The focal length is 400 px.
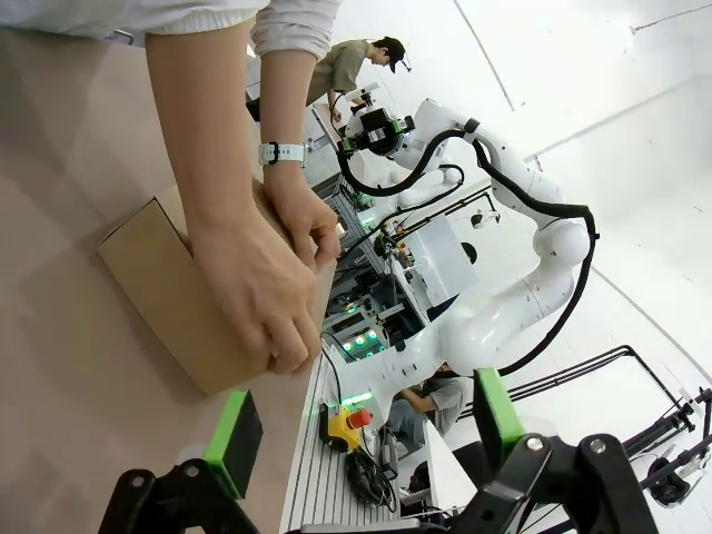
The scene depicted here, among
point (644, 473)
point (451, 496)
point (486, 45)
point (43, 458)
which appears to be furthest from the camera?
point (486, 45)

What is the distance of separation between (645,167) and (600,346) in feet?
8.064

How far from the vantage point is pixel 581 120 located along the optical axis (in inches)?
141.57

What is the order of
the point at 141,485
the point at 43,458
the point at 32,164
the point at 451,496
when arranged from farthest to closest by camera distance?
the point at 451,496
the point at 32,164
the point at 43,458
the point at 141,485

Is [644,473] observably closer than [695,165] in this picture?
Yes

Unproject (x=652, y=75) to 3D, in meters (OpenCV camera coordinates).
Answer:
(3.341, -2.236, 3.248)

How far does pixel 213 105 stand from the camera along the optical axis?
25.3cm

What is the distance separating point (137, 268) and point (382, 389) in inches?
28.58

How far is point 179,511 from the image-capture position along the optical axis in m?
0.089

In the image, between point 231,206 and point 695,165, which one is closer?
point 231,206

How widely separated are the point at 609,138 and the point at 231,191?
462.1cm

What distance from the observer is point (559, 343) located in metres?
3.062

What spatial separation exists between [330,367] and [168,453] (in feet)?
2.415

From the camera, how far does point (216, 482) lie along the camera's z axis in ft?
0.307

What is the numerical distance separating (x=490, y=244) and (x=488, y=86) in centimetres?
160.6

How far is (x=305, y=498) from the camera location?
2.104 ft

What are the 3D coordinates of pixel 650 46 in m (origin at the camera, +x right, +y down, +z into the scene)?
(3.304, -2.553, 3.110)

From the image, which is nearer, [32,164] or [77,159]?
[32,164]

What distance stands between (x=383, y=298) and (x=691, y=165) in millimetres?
4298

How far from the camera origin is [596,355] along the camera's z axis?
2.728 meters

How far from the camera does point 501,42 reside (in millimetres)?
3386

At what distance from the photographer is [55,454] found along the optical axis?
0.610 ft

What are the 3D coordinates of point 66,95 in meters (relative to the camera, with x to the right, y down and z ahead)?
(-0.311, -0.191, 0.320)
